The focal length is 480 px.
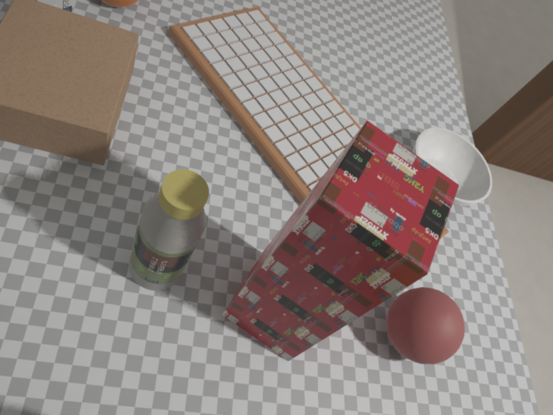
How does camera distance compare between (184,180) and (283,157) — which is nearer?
(184,180)

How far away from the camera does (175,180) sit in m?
0.306

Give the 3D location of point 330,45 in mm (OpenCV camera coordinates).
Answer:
(72, -213, 639)

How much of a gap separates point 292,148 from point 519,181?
1452mm

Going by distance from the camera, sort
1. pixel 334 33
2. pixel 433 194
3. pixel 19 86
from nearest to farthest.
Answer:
pixel 433 194 < pixel 19 86 < pixel 334 33

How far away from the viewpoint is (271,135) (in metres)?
0.500

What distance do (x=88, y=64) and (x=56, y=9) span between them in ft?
0.224

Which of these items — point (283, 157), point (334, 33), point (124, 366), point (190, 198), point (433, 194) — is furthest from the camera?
point (334, 33)

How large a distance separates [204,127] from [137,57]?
106mm

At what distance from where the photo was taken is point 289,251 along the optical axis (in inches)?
11.55

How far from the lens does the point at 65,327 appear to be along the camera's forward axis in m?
0.356

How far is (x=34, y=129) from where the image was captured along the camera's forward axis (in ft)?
1.296

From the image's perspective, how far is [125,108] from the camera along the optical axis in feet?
1.548

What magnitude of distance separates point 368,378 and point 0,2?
504 millimetres

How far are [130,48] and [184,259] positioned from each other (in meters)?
0.218

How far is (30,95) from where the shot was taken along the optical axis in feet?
1.262

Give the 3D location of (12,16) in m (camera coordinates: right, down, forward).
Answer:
(-0.228, -0.165, 0.417)

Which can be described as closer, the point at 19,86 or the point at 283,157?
the point at 19,86

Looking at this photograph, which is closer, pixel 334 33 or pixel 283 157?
pixel 283 157

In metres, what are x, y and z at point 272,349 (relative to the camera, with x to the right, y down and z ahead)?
(-0.004, 0.118, 0.403)

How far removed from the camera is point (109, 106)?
407 mm

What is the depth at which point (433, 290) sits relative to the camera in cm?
42.4

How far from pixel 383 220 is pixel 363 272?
3.6 cm
